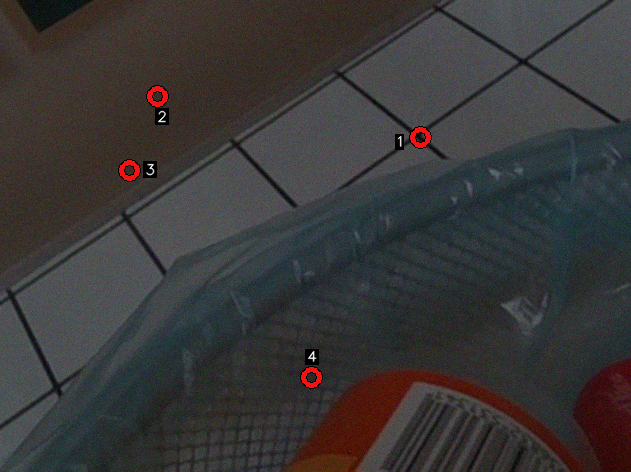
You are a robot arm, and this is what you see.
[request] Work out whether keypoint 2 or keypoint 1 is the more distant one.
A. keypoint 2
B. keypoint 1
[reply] A
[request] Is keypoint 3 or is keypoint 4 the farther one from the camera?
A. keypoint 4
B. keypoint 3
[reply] B
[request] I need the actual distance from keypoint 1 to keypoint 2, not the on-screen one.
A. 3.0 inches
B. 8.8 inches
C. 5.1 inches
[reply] B
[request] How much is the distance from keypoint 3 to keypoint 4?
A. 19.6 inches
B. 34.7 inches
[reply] A
